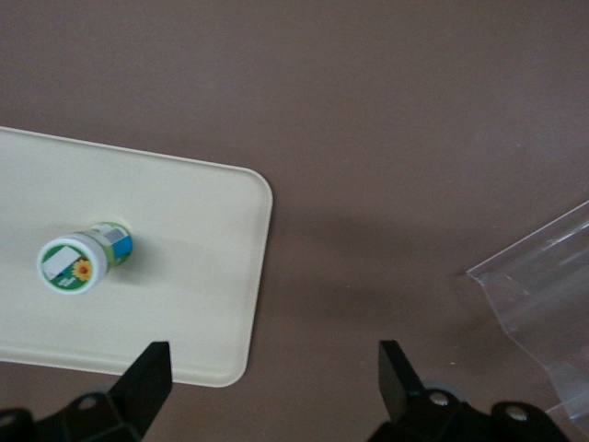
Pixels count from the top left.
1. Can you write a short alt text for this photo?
A small white-lidded container with a sunflower label lies on a cream tray on a brown surface, with black gripper fingers at the bottom edge.
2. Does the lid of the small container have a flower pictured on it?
Yes, it does.
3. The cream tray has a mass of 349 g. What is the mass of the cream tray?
The cream tray has a mass of 349 g.
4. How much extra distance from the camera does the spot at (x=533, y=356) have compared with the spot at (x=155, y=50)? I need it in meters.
0.093 metres
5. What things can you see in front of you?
I can see a cream tray, a small container with a flower on its lid, a clear plastic item, a brown surface and my black gripper fingers.
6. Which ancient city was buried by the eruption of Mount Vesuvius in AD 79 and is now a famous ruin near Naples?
Pompeii was buried by that eruption of Mount Vesuvius.
